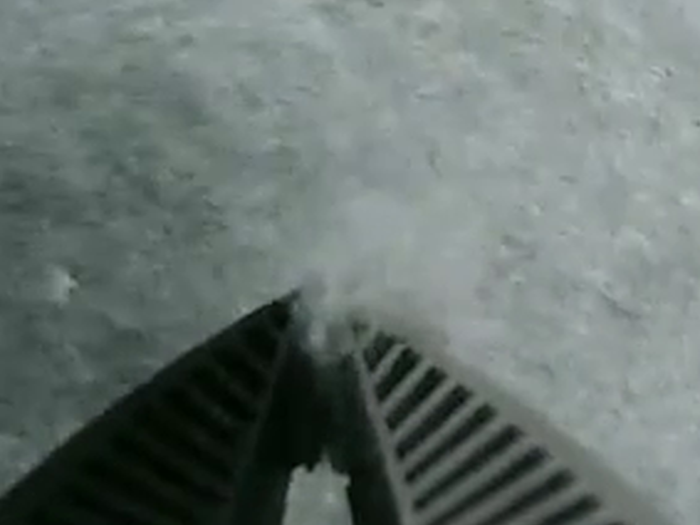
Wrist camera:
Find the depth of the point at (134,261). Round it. It's roughly 0.20 m from the lens.
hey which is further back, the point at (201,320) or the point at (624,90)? The point at (624,90) is farther.
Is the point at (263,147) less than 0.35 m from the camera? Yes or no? yes
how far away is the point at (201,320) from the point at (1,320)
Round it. Around 0.03 m.
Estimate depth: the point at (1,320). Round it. 0.19 m from the camera.
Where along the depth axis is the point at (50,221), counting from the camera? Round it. Looks like 0.20 m.
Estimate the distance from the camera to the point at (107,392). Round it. The depth is 0.19 m.
